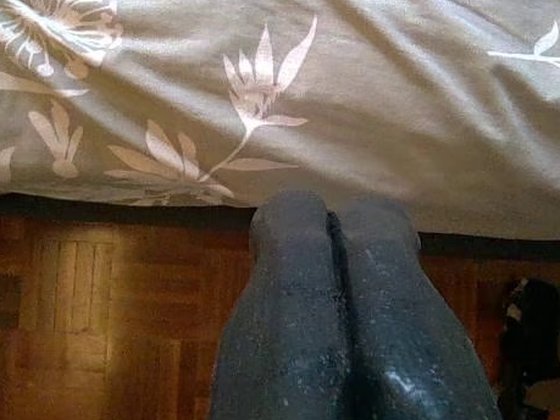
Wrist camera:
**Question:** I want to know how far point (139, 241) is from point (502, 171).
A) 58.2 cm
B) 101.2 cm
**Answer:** A

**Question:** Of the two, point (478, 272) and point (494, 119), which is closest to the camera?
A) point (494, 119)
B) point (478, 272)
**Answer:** A

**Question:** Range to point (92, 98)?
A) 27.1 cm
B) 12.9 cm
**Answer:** A

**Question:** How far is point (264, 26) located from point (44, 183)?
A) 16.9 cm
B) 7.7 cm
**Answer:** A

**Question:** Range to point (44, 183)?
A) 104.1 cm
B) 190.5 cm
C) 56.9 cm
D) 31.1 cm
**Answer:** D

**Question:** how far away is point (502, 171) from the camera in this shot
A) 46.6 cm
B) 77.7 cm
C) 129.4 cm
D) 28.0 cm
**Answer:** D

